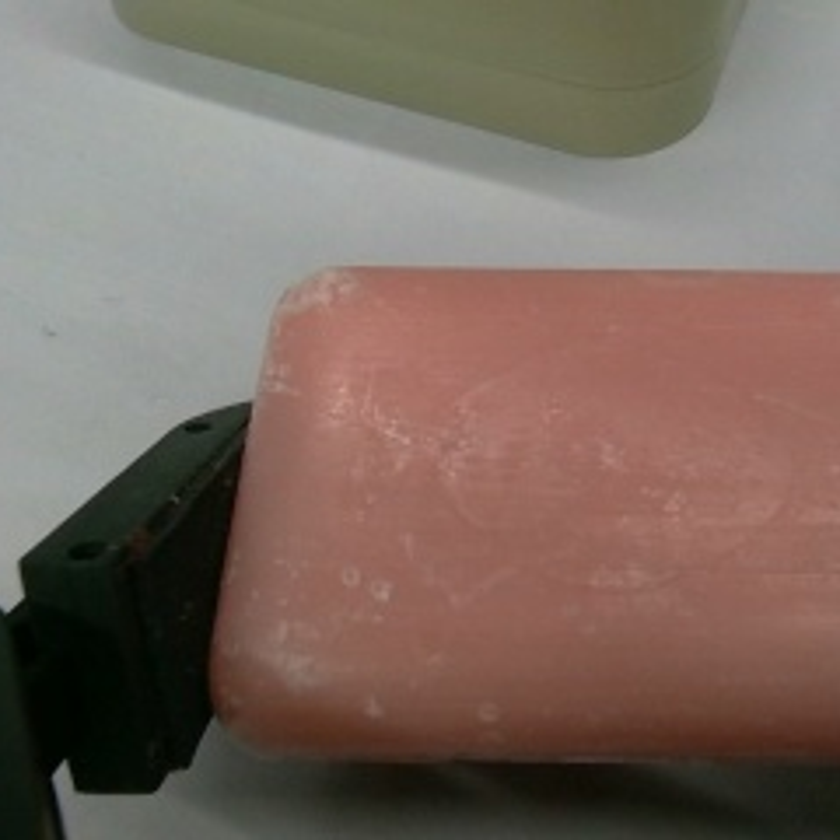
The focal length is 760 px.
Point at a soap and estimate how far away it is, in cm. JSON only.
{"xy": [614, 540], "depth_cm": 6.7}
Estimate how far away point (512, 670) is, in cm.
6.2
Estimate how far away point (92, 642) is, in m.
0.062
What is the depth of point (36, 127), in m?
0.137
